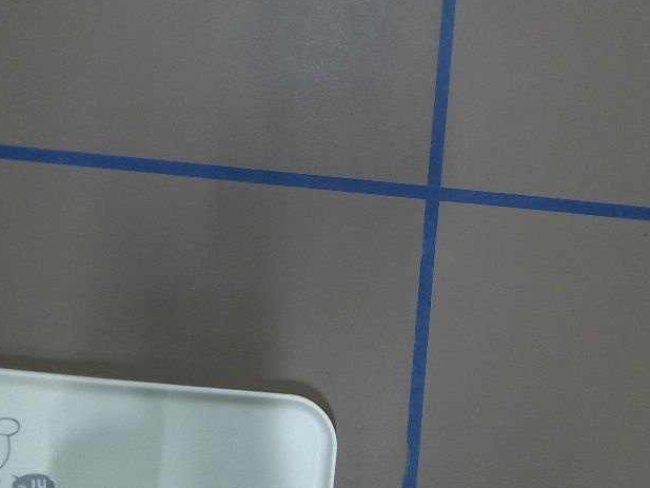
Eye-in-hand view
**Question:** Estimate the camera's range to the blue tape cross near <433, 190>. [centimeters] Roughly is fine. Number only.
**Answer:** 36

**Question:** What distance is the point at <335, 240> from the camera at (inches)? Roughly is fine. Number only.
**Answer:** 14

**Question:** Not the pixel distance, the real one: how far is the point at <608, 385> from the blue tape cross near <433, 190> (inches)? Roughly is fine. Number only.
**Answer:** 8

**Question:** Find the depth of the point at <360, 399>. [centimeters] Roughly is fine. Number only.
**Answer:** 35

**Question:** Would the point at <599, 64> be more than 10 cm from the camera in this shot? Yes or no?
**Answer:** yes

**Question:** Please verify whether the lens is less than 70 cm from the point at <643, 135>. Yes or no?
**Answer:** yes

